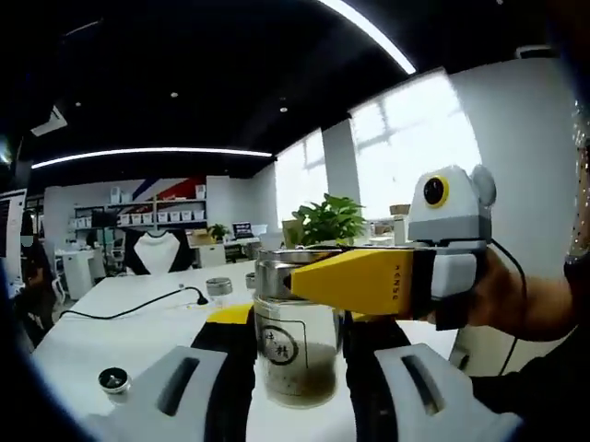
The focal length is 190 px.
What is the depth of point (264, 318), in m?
0.08
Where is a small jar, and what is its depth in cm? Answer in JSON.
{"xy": [298, 331], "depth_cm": 7.7}
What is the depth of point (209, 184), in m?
4.98
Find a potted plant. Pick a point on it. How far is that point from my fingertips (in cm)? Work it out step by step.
Where the fingertips would meet: at (297, 294), depth ≈ 12.4 cm
Potted plant: at (335, 220), depth ≈ 92.7 cm
Forward = object depth - fingertip depth = 92.7 - 12.4 = 80.3 cm
Right of the fingertips ≈ 16.7 cm
Down from the fingertips ≈ -4.6 cm
Total distance = sqrt(forward^2 + right^2 + down^2) = sqrt(80.3^2 + 16.7^2 + (-4.6)^2) = 82.1 cm
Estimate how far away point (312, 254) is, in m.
0.08
